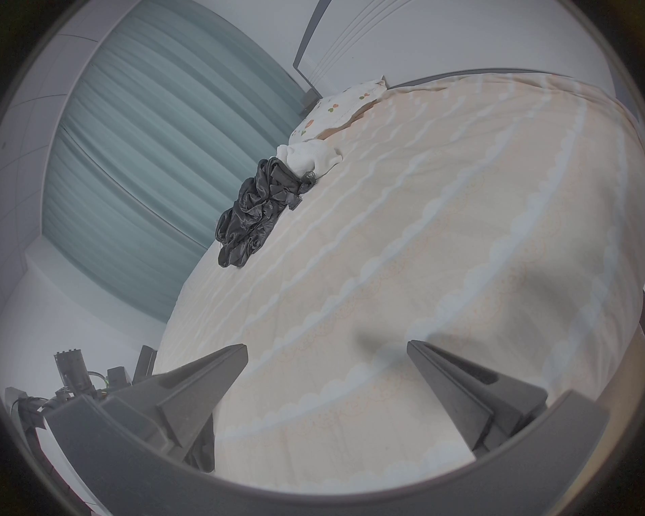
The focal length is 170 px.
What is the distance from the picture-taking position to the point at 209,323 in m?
0.393

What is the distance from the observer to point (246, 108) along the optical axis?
107.1 cm

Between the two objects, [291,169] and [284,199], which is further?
[284,199]

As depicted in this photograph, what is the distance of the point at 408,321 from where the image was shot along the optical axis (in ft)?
0.385

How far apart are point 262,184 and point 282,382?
1.425 ft

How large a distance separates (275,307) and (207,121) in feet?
5.403

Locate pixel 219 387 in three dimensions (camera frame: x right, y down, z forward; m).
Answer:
(-0.048, 0.060, 0.063)

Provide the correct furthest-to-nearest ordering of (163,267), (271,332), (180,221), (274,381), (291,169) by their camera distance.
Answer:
(163,267), (180,221), (291,169), (271,332), (274,381)

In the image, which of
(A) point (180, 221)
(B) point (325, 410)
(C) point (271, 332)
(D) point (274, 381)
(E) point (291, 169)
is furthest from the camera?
(A) point (180, 221)

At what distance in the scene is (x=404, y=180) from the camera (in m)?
0.201

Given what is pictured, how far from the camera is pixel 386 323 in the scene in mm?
128

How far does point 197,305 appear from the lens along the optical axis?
59.2cm

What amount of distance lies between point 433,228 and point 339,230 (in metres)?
0.124

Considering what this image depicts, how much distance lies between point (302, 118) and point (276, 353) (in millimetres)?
1684

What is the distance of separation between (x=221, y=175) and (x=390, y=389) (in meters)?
1.738

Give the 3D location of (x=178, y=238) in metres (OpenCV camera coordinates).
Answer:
(-1.474, -0.206, 1.477)

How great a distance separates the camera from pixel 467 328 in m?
0.088

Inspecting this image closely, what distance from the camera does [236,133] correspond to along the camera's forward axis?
1169 millimetres

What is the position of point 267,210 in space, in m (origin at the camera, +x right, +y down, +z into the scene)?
(-0.142, -0.122, 0.430)

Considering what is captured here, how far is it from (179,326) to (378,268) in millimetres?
952

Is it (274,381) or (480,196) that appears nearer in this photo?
(480,196)

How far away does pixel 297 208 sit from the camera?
15.40 inches

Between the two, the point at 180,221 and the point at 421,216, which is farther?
the point at 180,221
